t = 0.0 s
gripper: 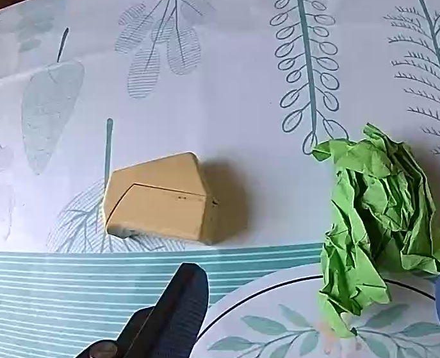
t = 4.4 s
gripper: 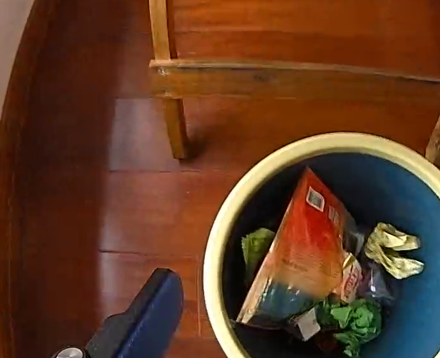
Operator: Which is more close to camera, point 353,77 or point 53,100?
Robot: point 353,77
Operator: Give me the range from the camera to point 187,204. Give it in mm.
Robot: 681 mm
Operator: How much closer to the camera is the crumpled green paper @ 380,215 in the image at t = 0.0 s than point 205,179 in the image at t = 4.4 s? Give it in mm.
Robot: 494 mm
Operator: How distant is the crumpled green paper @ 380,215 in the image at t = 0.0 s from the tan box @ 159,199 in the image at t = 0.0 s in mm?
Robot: 130 mm
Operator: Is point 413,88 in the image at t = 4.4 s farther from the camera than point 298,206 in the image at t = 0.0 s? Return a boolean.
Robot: true
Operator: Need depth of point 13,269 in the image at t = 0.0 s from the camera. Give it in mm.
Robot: 292 mm
